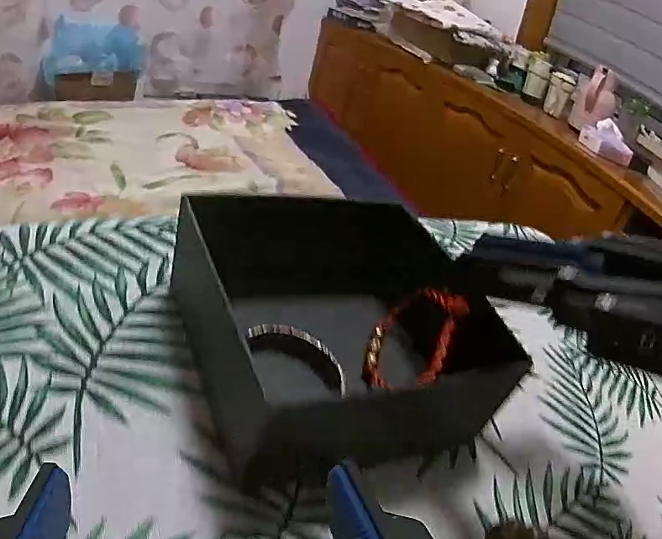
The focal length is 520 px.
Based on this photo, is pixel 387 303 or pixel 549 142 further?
pixel 549 142

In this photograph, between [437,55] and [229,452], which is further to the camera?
[437,55]

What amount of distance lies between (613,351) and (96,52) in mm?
1992

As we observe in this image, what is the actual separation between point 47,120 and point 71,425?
1122 mm

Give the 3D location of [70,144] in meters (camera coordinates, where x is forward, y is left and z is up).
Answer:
(1.000, 0.547, 0.290)

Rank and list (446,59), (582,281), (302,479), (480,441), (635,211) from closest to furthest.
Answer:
(582,281) → (302,479) → (480,441) → (635,211) → (446,59)

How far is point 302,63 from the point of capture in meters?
2.246

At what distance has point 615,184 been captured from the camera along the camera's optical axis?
1.213 meters

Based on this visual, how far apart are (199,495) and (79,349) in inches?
3.59

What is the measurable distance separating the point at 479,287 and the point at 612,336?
0.211ft

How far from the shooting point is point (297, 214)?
272mm

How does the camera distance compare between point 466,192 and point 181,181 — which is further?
point 466,192

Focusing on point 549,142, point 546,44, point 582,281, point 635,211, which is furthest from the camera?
point 546,44

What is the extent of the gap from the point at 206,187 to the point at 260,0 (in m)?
1.357

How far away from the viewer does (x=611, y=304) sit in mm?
152

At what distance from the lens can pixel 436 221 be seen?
16.87 inches

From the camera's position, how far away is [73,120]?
1093 mm

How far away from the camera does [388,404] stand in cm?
17.7

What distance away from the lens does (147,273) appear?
0.270m

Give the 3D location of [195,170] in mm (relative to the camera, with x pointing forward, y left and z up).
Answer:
(1036, 273, 210)

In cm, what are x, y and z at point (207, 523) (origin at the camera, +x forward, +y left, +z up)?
(16.8, 4.2, -9.2)

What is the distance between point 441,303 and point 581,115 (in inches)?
61.10

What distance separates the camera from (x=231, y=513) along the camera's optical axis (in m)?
0.175
